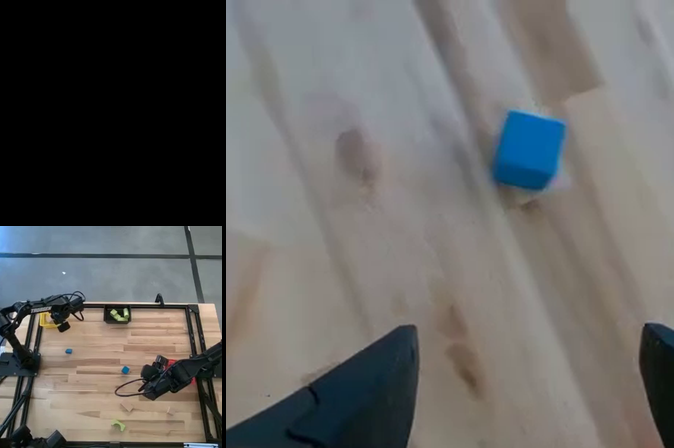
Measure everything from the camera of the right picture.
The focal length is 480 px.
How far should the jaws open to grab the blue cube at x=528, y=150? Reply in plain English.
The breadth of the blue cube at x=528, y=150 is about 32 mm.
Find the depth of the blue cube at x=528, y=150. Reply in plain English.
The z-distance from the camera to the blue cube at x=528, y=150 is 243 mm.
